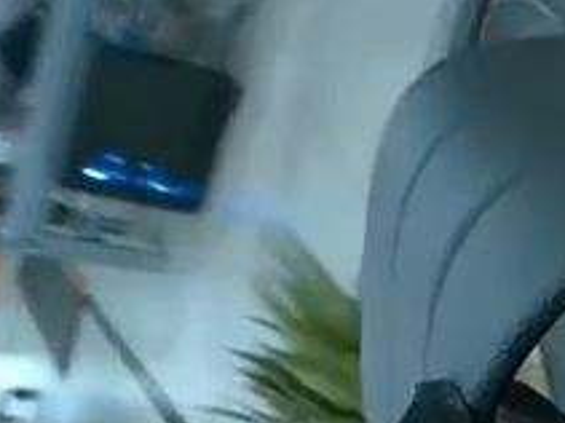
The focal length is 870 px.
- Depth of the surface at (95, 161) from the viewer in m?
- around 3.14 m
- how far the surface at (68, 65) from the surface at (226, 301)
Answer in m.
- around 0.99 m
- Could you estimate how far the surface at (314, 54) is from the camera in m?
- around 2.58 m
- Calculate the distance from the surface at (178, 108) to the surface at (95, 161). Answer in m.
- around 0.35 m
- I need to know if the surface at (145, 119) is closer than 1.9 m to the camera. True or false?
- false
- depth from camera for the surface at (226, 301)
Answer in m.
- around 2.73 m
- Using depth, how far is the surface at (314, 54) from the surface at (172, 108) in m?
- around 0.72 m
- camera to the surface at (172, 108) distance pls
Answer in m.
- around 3.12 m
